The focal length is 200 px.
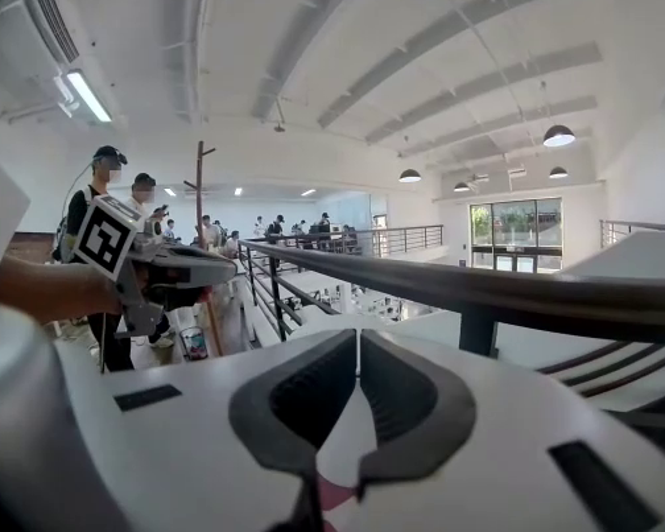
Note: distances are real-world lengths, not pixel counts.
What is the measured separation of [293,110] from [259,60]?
5.570 ft

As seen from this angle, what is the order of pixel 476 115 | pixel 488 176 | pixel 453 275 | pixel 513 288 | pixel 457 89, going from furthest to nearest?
pixel 488 176 → pixel 476 115 → pixel 457 89 → pixel 453 275 → pixel 513 288

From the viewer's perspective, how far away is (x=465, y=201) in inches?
212.15

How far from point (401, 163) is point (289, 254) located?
20.102 ft

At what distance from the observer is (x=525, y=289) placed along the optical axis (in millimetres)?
206

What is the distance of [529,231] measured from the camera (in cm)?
440.0

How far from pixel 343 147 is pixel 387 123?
1.32m

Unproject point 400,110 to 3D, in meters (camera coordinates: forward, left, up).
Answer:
(3.502, -1.472, 3.523)

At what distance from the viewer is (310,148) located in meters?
4.37

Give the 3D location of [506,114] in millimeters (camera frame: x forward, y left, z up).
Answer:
(2661, -3893, 3361)

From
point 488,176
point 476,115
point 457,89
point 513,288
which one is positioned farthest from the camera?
point 488,176

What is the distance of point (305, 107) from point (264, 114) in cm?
90.0

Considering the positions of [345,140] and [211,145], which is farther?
[345,140]

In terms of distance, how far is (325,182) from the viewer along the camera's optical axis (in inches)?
186.76

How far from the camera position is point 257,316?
243.4 centimetres

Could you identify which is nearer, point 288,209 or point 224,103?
point 224,103

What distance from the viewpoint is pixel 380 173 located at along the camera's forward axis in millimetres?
5422

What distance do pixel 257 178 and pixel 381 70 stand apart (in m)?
3.27

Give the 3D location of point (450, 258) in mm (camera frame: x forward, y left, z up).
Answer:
(6385, -4209, 188)

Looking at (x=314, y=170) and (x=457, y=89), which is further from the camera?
(x=314, y=170)

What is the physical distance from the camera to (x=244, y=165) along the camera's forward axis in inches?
149.67

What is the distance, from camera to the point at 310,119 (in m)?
4.07

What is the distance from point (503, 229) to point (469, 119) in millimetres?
3817
